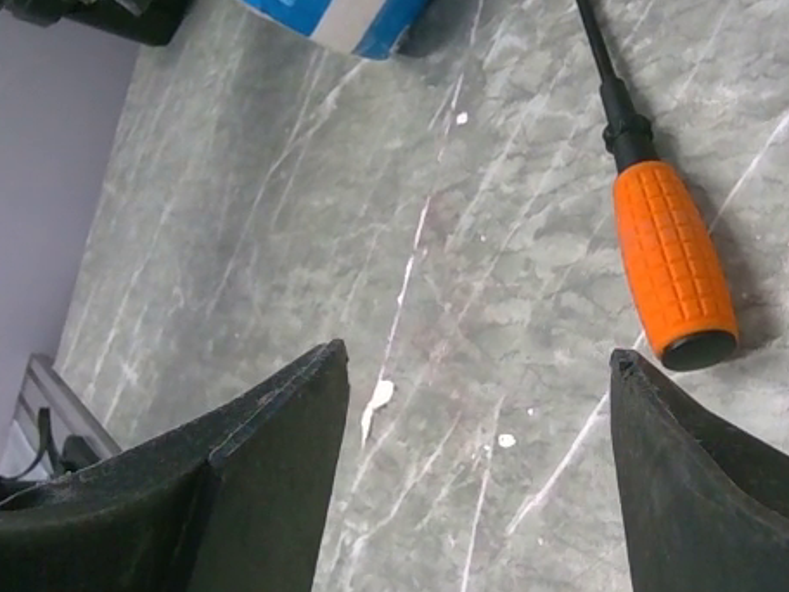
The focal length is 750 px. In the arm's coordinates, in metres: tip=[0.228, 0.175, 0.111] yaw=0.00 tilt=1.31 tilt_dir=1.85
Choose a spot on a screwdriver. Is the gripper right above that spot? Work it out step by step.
Screwdriver: pixel (670, 260)
Going straight down, the gripper lands at: (734, 409)
Error right in the image: about -0.002 m
Error up in the image: about 0.039 m
Image right, in the arm's axes = (cos(yaw), sin(yaw)) = (cos(0.00), sin(0.00)) = (1.000, 0.000)
Image up, in the arm's axes = (-sin(yaw), cos(yaw)) = (0.000, 1.000)
Move = error right * image right + error up * image up = -0.002 * (1.000, 0.000) + 0.039 * (0.000, 1.000) = (-0.002, 0.039) m
New position = tip + move = (0.228, 0.175) + (-0.002, 0.039) = (0.226, 0.214) m
Length of the move = sqrt((-0.002)^2 + 0.039^2) = 0.039 m
Lined up (within 0.02 m)? 0.039 >= 0.02, so no
